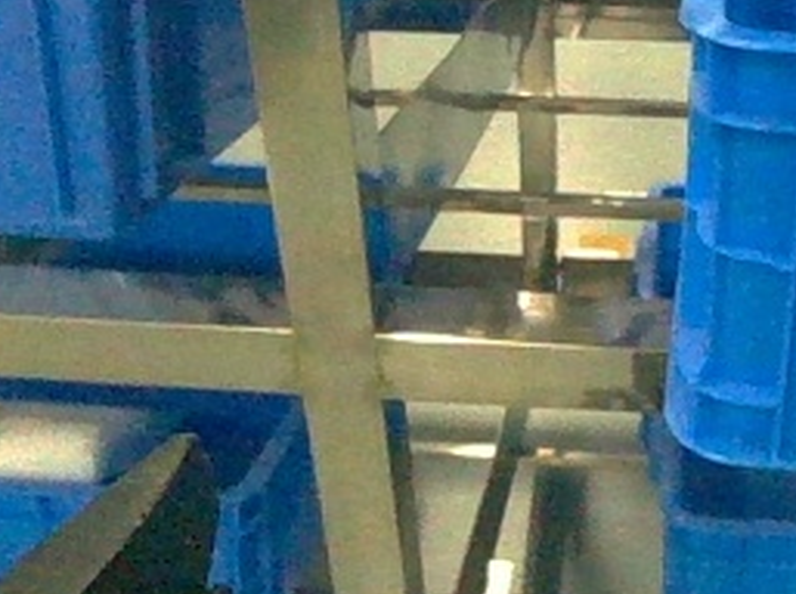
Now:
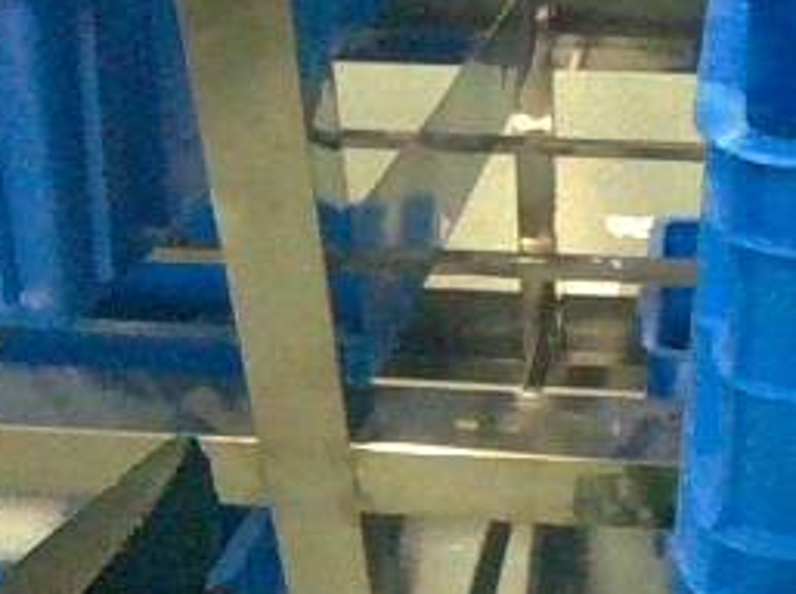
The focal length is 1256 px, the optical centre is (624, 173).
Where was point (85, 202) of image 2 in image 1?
[132, 125]
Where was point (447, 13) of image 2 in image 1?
out of view
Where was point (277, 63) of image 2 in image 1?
out of view
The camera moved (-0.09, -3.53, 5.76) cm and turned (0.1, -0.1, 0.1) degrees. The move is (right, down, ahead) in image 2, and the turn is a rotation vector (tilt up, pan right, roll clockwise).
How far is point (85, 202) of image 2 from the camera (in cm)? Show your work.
In image 1: (132, 125)
Lens distortion: small
Corrected for the turn = (132, 125) rotated by (-0.1, 0.1, -0.1) degrees = (134, 128)
Disparity in y = 128 - 202 = -74 px
Pixels from centre = 128 - 173 = -45 px
Depth = (focal length * move down - pixels from centre * move ahead) / disparity = (1256 * (-3.53) - (-45) * 5.76) / (-74) = (-4433.68 - (-259.2)) / (-74) = -4174.48 / (-74) = 56.4 cm
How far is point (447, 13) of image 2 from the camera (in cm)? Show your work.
In image 1: out of view, so can't triangulate
Depth by eye ~ 118.8 cm
